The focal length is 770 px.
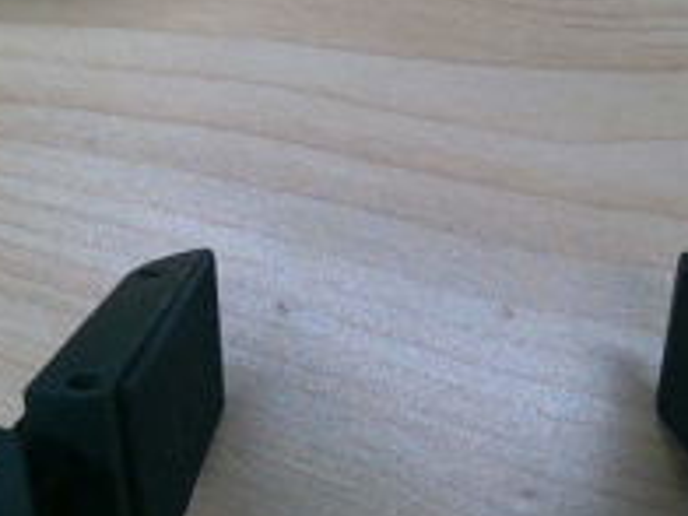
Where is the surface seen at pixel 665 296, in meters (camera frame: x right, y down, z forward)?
(0.049, 0.006, 0.114)

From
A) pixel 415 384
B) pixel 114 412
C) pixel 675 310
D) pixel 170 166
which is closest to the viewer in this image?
pixel 114 412

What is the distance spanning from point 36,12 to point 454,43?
0.079 meters

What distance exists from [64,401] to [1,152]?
8.2 cm

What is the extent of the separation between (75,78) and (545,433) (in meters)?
0.101

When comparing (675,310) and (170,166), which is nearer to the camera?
(675,310)

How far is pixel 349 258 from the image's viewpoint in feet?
0.392

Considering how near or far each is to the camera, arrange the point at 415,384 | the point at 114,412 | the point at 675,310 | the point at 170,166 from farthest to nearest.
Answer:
the point at 170,166
the point at 415,384
the point at 675,310
the point at 114,412

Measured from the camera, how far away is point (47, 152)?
0.132 metres

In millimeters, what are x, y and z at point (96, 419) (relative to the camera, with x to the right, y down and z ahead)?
(-20, 13, 64)

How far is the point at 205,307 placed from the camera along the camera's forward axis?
0.088m

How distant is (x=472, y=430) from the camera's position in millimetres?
105

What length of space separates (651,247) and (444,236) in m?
0.033

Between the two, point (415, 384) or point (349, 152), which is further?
point (349, 152)

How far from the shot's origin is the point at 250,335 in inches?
4.47

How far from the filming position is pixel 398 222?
0.122 m

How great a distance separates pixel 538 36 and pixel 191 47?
0.212 ft

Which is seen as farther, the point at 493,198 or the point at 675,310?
the point at 493,198

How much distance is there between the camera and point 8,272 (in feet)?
0.395

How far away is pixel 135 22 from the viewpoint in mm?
147

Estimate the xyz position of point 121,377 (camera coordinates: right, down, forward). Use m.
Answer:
(-0.019, 0.010, 0.066)

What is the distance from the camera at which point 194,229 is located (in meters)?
0.123
